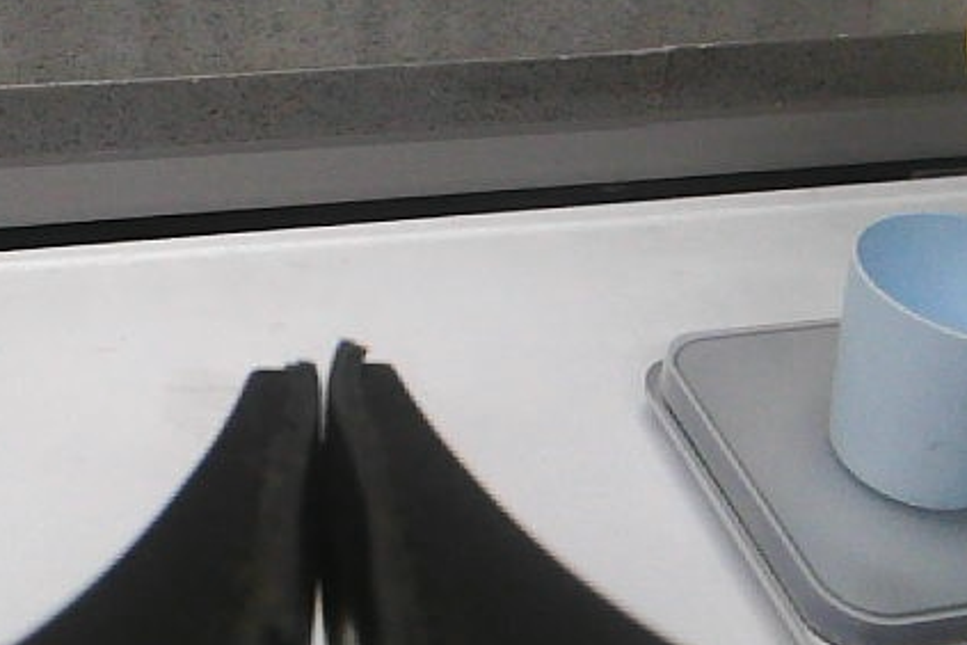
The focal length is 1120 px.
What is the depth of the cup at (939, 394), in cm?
38.3
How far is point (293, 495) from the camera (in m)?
0.09
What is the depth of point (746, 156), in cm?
64.0
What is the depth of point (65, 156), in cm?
56.6
